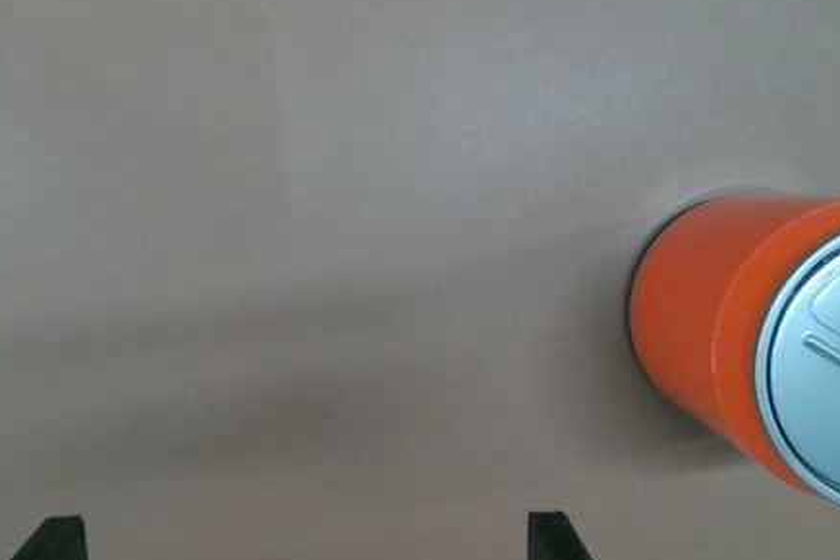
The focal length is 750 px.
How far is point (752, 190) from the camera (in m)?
0.58
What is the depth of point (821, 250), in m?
0.39
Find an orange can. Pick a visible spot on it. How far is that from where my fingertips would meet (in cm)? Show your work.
Where the fingertips would meet: pixel (309, 524), depth ≈ 16.4 cm
Orange can: pixel (802, 321), depth ≈ 39.6 cm
Ahead = object depth - fingertip depth = 39.6 - 16.4 = 23.2 cm
Right of the fingertips ≈ 24.8 cm
Down from the fingertips ≈ -2.3 cm
Distance = sqrt(ahead^2 + right^2 + down^2) = sqrt(23.2^2 + 24.8^2 + (-2.3)^2) = 34.0 cm
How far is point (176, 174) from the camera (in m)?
0.62
